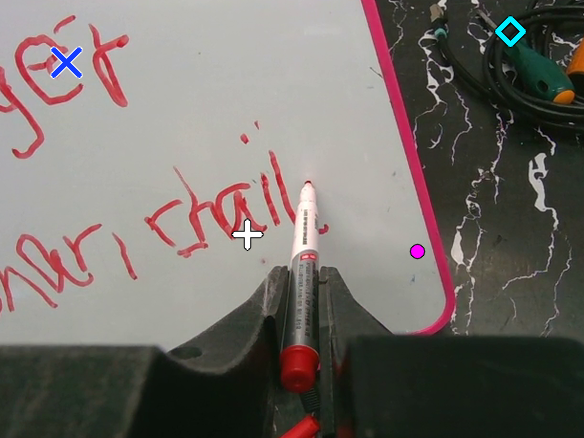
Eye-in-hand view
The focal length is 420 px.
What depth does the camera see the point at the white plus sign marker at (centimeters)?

23.4 centimeters.

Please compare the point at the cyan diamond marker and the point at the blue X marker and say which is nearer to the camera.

The point at the blue X marker.

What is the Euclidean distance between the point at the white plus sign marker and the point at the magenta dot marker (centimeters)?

9.6 centimeters.

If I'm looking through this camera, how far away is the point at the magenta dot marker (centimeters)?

23.0 centimeters.

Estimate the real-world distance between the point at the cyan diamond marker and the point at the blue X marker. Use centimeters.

34.4 centimeters.

